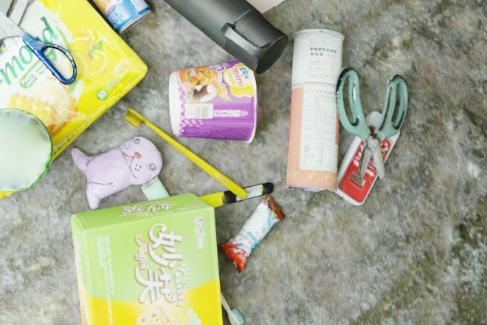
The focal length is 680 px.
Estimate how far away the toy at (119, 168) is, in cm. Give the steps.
Edges: (76, 166), (160, 152)
Physical size across the view ≈ 10.6 cm
Size in the image = √((160 - 76)² + (166 - 152)²) = 85 px
Distance = focal length × physical size / size in the image = 680 × 10.6 / 85 = 84.8 cm
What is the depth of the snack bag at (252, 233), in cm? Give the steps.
Edges: (278, 205), (230, 259)
Physical size across the view ≈ 9.6 cm
Size in the image = √((278 - 230)² + (259 - 205)²) = 72 px
Distance = focal length × physical size / size in the image = 680 × 9.6 / 72 = 90.7 cm
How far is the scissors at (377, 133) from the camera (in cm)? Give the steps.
Edges: (356, 71), (356, 180)
Physical size across the view ≈ 15.2 cm
Size in the image = 180 - 71 = 109 px
Distance = focal length × physical size / size in the image = 680 × 15.2 / 109 = 94.8 cm
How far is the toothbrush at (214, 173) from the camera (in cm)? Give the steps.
Edges: (126, 112), (244, 197)
Physical size across the view ≈ 18.9 cm
Size in the image = √((244 - 126)² + (197 - 112)²) = 145 px
Distance = focal length × physical size / size in the image = 680 × 18.9 / 145 = 88.6 cm
